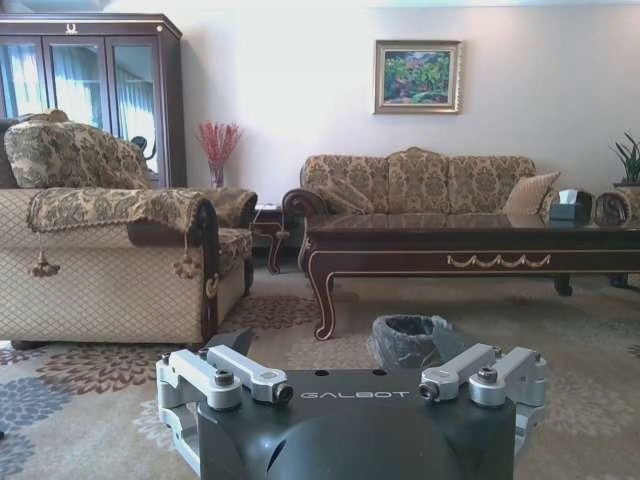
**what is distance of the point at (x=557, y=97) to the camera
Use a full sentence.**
The point at (x=557, y=97) has a depth from the camera of 3.62 m.

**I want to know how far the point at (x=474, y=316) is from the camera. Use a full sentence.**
The camera is separated from the point at (x=474, y=316) by 2.08 m.

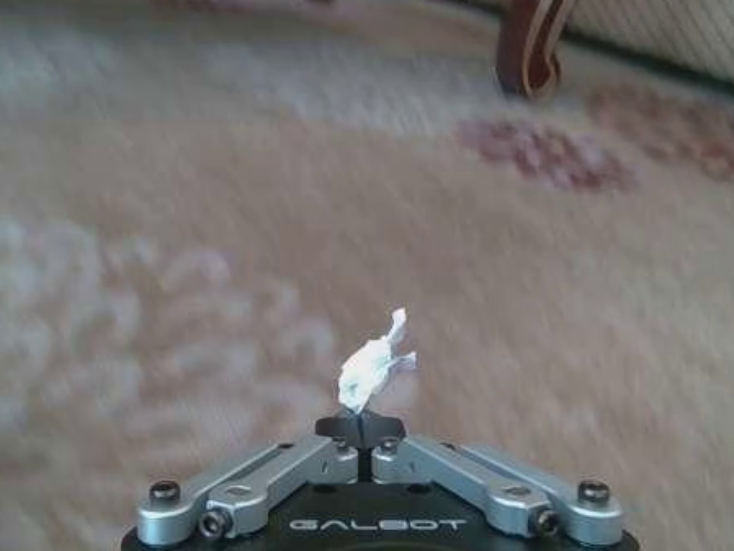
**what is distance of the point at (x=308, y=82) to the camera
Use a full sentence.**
The point at (x=308, y=82) has a depth from the camera of 0.82 m.

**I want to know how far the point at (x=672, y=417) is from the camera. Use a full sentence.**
The camera is separated from the point at (x=672, y=417) by 0.36 m.

